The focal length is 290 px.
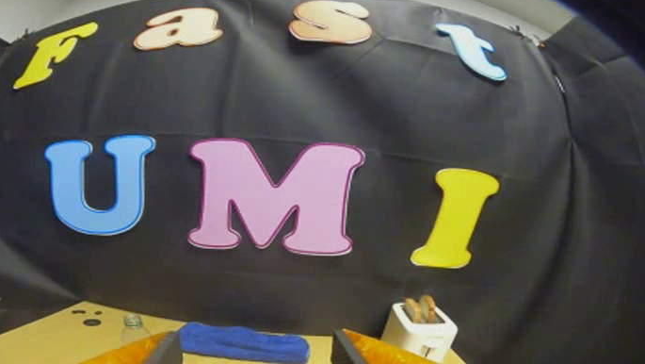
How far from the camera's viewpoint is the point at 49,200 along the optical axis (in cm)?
49.9

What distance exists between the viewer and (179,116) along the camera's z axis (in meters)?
0.573

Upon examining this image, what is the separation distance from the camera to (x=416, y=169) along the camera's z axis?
641 mm

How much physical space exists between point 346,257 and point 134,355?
22.91 inches

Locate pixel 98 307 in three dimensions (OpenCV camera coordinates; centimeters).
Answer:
(-71.2, 42.9, 61.3)

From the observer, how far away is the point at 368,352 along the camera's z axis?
0.108 metres

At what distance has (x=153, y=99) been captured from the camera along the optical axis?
56.2 cm

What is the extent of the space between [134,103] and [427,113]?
0.697 m

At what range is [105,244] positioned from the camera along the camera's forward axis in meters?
0.567

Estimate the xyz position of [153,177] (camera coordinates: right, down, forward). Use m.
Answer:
(-0.378, -0.027, 0.573)

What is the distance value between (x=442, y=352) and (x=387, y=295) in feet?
0.747

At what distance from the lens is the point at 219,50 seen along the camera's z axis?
573mm

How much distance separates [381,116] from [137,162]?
57.3 cm

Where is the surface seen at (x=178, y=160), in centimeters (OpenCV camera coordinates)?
(-31.3, -6.6, 57.9)

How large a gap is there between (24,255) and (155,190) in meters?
0.527

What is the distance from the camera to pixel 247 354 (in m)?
0.550

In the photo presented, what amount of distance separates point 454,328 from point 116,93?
1059 millimetres

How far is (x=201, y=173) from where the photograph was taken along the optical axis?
586 millimetres
